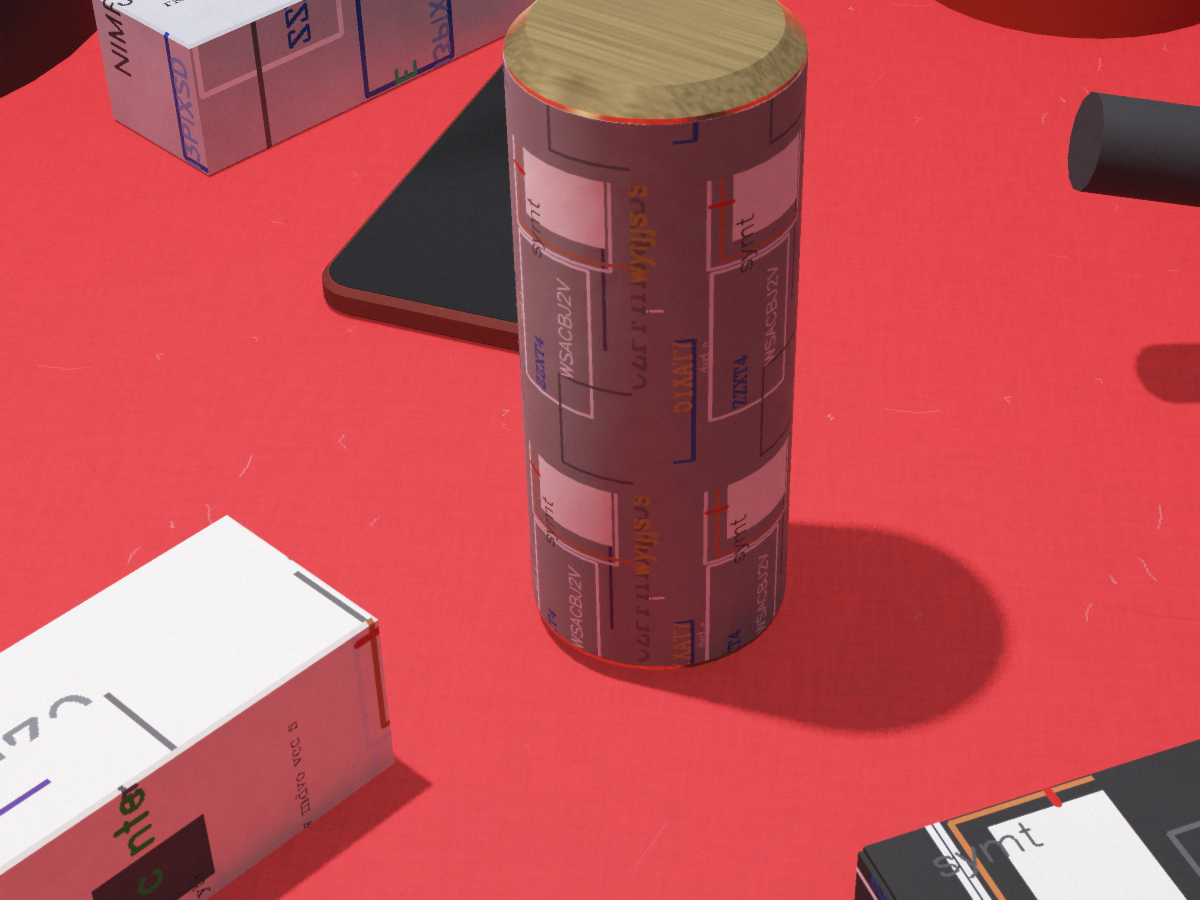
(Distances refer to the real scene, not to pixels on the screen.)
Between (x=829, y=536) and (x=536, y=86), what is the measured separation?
14.7 cm

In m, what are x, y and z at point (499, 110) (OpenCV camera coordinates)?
(-0.028, -0.094, 0.606)

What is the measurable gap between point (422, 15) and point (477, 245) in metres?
0.107

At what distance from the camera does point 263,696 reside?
0.385 m

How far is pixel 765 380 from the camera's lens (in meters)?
0.403

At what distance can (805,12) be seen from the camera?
665 millimetres

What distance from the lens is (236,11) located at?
587 mm

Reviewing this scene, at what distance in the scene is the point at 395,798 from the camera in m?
0.418

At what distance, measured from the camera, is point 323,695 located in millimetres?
398

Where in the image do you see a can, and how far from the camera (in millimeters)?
(657, 315), 384 millimeters

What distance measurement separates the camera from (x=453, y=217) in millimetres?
563

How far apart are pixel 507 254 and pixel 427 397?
0.171 feet

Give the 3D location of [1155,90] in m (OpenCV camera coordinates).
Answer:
(0.159, -0.103, 0.623)

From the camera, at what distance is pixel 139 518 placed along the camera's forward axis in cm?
48.4

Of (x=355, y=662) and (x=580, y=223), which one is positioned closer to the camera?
(x=580, y=223)

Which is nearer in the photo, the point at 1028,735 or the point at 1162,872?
the point at 1162,872

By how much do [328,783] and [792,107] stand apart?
0.499ft

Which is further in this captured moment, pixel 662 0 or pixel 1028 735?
pixel 1028 735
